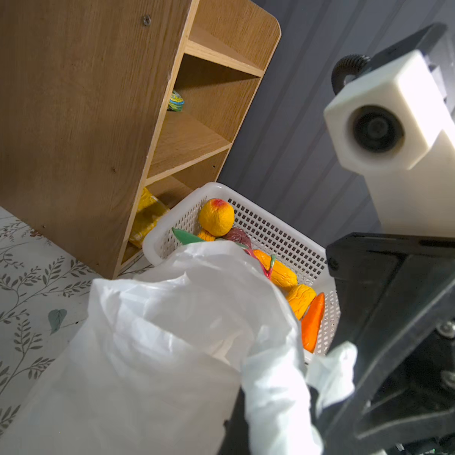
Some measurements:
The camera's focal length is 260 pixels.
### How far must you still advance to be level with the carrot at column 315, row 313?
11.8 inches

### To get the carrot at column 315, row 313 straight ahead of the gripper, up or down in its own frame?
down

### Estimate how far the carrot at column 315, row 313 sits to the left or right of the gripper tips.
4.4 inches to the right

